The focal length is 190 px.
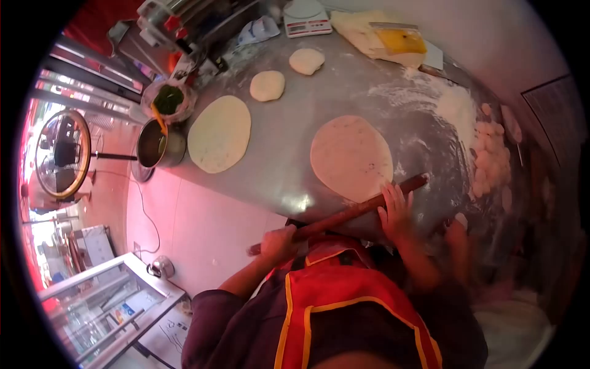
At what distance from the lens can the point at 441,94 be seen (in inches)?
19.03

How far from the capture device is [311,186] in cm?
51.0

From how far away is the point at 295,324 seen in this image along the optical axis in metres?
0.178

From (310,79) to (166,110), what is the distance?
51.0 cm

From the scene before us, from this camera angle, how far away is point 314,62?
1.523 ft

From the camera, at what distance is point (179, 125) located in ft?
1.598

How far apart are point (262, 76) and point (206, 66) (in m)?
0.192

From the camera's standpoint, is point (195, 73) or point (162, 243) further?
point (162, 243)

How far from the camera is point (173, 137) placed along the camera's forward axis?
459 millimetres

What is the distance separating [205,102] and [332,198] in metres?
0.495

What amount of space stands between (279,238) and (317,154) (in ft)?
0.782

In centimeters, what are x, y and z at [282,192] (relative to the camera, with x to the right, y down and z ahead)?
(-6.6, 1.6, 51.4)

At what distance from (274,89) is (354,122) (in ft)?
0.794

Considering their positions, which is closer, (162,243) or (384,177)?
(384,177)

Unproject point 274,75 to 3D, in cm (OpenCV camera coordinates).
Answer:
(-9.3, -32.4, 47.3)

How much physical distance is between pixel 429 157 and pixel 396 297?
1.478ft

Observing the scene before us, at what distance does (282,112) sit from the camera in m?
0.498

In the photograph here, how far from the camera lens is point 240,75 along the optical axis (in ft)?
1.624

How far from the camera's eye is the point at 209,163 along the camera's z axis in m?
0.500

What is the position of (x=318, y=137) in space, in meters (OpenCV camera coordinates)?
(0.032, -0.133, 0.495)
